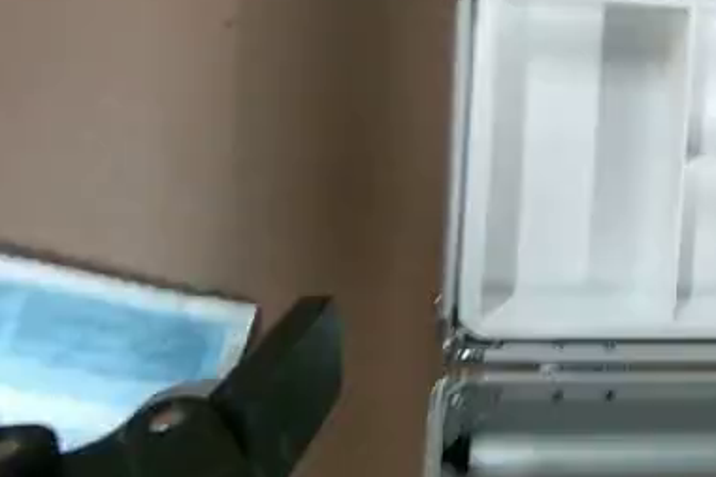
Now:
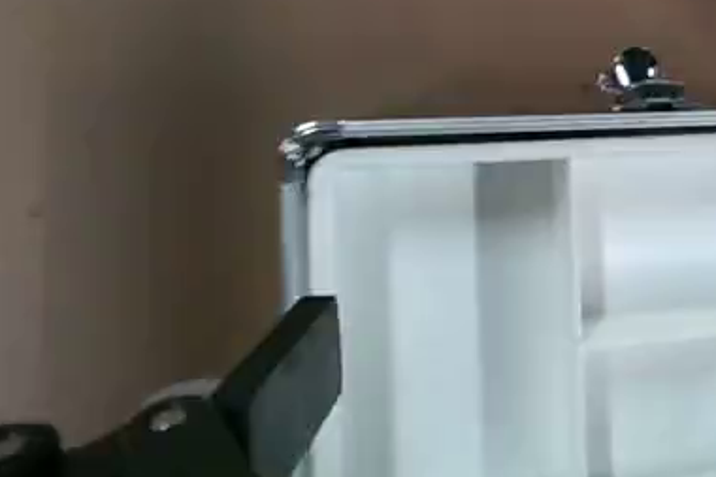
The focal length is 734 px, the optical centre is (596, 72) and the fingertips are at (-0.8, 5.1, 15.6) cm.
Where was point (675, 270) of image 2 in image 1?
out of view
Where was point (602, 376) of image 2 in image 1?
[693, 201]
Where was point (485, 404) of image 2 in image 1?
[594, 209]
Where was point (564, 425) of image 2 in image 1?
[659, 237]
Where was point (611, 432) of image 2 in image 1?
[694, 249]
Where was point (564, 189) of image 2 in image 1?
[683, 36]
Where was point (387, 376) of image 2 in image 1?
[518, 176]
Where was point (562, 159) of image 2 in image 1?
[684, 9]
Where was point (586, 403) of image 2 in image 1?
[682, 221]
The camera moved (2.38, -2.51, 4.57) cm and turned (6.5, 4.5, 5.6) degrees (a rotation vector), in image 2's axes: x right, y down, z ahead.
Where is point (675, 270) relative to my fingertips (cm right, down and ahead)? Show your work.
In image 1: out of view, so can't triangulate
Depth by eye ≈ 29.6 cm
Right of the camera = (x − centre x) × depth / focal length = (675 − 596) × 29.6 / 734 = 3.2 cm
Down from the camera = (y − centre y) × depth / focal length = (270 − 72) × 29.6 / 734 = 8.0 cm
Offset = (right, down, depth) − fingertips = (3.2, 8.0, 29.6) − (-0.8, 5.1, 15.6) = (4.0, 2.9, 14.0) cm
Is that point where the fingertips would close? no
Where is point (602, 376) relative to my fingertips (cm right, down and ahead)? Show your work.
In image 1: (693, 201)
Lens distortion: small
With the camera's turn undone = (693, 201) rotated by (-6.5, -4.5, -5.6) degrees = (653, 280)
Parallax in y = 280 − 376 = -96 px
Pixels from centre = 280 − 72 = 208 px
Depth = (focal length × move down − pixels from centre × move ahead) / parallax = (734 × (-2.51) − 208 × 4.57) / (-96) = (-1842.34 − 950.56) / (-96) = -2792.9 / (-96) = 29.1 cm
Right of the camera = (x − centre x) × depth / focal length = (602 − 596) × 29.1 / 734 = 0.2 cm
Down from the camera = (y − centre y) × depth / focal length = (376 − 72) × 29.1 / 734 = 12.1 cm
Offset = (right, down, depth) − fingertips = (0.2, 12.1, 29.1) − (-0.8, 5.1, 15.6) = (1.0, 7.0, 13.5) cm
Is that point where the fingertips would close? no
